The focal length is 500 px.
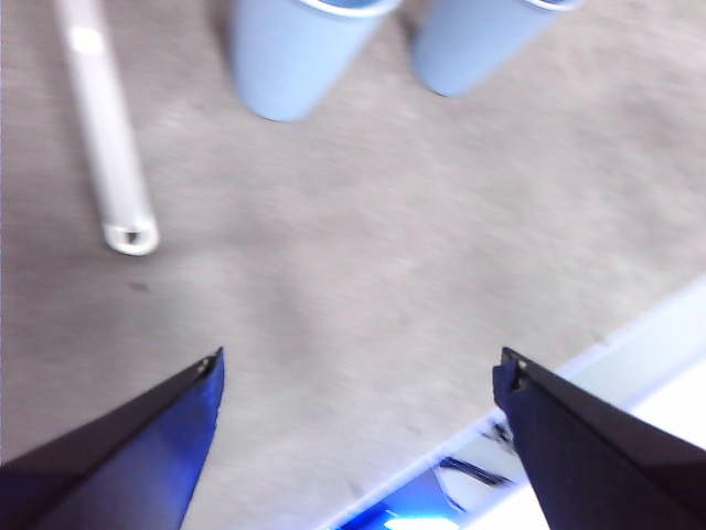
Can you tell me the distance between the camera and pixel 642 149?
48.3 cm

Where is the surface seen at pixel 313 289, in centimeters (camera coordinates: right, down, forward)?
(-2.9, 1.5, 30.1)

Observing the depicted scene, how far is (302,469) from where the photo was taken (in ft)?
0.862

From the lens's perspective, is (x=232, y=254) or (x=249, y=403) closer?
(x=249, y=403)

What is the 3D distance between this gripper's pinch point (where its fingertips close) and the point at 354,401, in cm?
17.2

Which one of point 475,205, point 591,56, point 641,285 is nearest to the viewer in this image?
point 475,205

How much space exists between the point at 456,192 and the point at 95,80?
24.1cm

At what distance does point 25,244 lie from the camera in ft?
0.817

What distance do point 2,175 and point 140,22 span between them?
13.2 centimetres

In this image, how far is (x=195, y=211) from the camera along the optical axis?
0.289 m

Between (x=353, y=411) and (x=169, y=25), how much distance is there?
27.0cm

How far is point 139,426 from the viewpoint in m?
0.073

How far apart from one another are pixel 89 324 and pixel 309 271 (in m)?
0.119

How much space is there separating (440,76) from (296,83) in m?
0.141

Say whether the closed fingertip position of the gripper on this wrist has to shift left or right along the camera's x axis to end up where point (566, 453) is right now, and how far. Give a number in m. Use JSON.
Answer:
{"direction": "right", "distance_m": 0.031}

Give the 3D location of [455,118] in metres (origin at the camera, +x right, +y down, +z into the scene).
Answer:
(0.074, -0.117, 0.398)

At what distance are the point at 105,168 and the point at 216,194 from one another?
0.195ft

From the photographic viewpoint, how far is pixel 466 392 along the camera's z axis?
319 millimetres

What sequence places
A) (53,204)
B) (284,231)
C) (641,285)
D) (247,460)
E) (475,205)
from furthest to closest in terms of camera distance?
(641,285)
(475,205)
(284,231)
(53,204)
(247,460)

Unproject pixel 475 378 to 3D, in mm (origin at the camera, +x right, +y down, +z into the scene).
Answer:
(74, 73, 326)

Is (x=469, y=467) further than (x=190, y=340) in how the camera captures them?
No

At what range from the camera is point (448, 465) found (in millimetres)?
93

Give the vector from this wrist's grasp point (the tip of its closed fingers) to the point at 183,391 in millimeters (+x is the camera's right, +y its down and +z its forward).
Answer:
(-32, -8, -36)

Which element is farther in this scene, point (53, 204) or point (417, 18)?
point (417, 18)

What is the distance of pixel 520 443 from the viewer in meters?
0.085

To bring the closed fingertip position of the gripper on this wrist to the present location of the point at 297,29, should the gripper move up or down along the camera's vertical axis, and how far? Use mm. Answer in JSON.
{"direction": "up", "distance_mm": 146}

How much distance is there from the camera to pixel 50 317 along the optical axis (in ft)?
0.794
